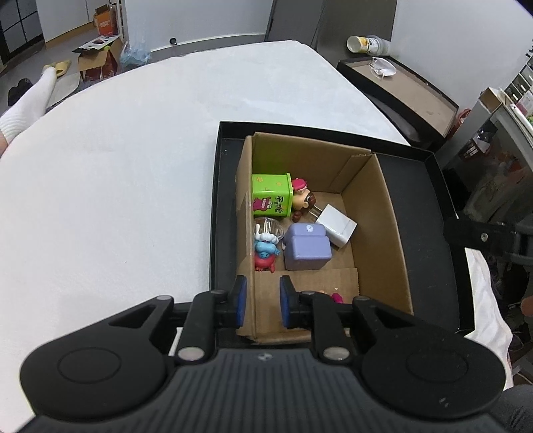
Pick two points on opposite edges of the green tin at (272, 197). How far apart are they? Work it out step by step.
Actual span ≈ 4.9 cm
Endpoints: (271, 174), (273, 217)
Apparent span = √((273 - 271)² + (217 - 174)²) = 43 px
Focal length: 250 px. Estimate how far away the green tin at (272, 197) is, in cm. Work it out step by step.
Depth = focal length × actual span / apparent span = 250 × 4.9 / 43 = 28.5 cm
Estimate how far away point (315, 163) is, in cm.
29.2
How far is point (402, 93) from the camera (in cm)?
61.0
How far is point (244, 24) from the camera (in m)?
1.25
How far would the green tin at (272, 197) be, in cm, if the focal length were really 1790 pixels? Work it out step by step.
Depth = focal length × actual span / apparent span = 1790 × 4.9 / 43 = 204.0 cm
